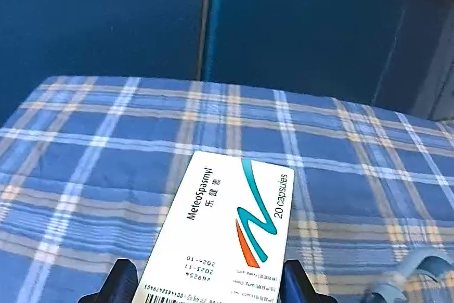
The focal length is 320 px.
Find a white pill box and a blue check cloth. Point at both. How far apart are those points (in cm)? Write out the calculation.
White pill box: pixel (207, 291), depth ≈ 10.3 cm
Blue check cloth: pixel (72, 190), depth ≈ 19.9 cm
Offset across the image ≈ 9.6 cm
Depth offset = 19.9 - 10.3 = 9.6 cm
Straight-line distance = √(offset across the image² + depth offset²) = √(9.6² + 9.6²) = 13.6 cm
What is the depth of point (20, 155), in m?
0.22
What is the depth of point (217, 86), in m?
0.32
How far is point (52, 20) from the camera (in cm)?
35.0
